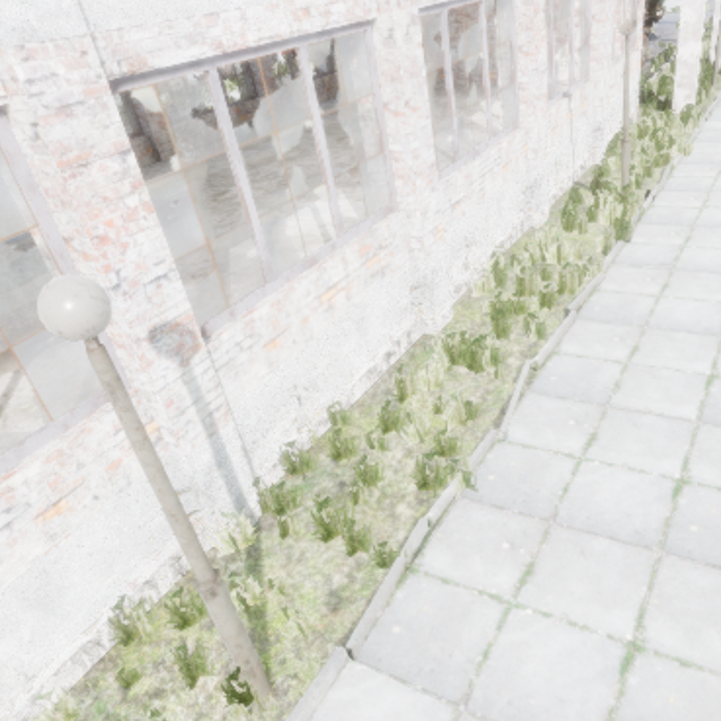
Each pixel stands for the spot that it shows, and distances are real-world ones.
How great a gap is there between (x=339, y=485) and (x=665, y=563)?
3360mm

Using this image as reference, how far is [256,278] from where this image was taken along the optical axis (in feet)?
30.0

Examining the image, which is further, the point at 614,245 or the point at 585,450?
the point at 614,245

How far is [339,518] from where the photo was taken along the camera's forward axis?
5.91 meters

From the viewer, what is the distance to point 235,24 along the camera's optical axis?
5.76 m

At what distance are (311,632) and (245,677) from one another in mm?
736

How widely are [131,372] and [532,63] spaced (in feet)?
29.7

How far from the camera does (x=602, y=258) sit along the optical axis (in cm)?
1057

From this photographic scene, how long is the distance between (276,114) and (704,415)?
17.5 m

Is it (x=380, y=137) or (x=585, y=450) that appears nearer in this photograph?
(x=585, y=450)

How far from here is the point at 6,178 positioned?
4871 mm

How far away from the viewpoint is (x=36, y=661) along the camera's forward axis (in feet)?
16.4

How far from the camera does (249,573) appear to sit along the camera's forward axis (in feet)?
19.5

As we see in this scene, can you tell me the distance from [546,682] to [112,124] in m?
5.11

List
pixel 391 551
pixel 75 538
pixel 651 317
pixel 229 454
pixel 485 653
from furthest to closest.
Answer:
pixel 651 317 → pixel 229 454 → pixel 391 551 → pixel 75 538 → pixel 485 653

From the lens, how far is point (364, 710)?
4.49m

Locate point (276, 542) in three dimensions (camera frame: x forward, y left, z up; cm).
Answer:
(624, 80, -183)

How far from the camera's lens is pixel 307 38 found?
6.69 meters

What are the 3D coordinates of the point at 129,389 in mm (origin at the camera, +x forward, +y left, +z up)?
(5477, 1887, -270)

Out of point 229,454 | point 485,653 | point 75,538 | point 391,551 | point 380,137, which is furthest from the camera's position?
point 380,137

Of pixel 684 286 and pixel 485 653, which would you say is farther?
pixel 684 286

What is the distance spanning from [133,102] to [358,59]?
36.2 ft

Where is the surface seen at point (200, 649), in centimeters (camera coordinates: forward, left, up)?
(533, 132, -246)
